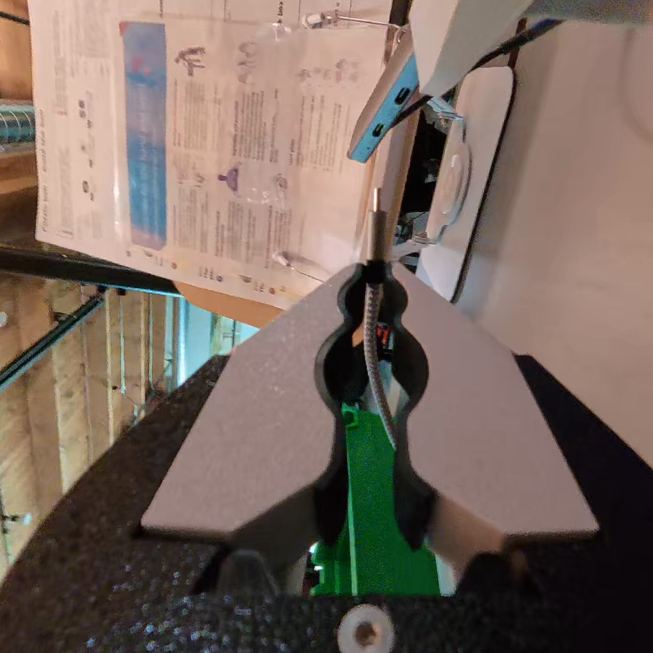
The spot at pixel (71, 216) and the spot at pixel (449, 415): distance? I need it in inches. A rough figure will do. 24 in.
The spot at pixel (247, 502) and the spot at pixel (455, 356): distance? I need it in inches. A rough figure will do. 2 in.
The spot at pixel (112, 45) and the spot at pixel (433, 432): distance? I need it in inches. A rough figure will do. 21 in.
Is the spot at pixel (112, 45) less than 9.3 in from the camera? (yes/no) No.
